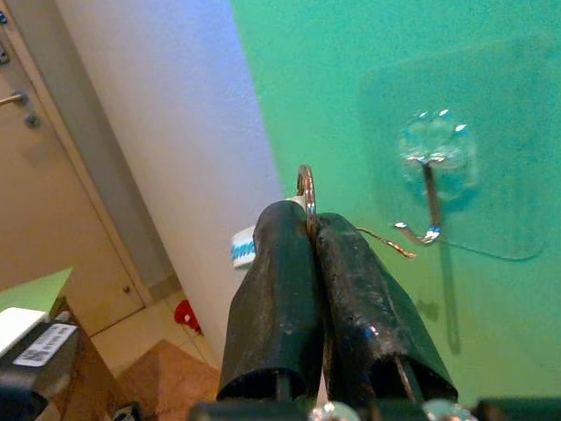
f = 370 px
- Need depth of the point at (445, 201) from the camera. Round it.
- approx. 13 cm
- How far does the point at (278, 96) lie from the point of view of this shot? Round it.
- approx. 19 cm
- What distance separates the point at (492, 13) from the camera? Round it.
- approx. 10 cm
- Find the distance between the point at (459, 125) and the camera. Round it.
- approx. 11 cm
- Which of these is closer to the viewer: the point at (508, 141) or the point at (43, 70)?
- the point at (508, 141)
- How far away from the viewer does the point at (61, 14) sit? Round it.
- approx. 66 cm
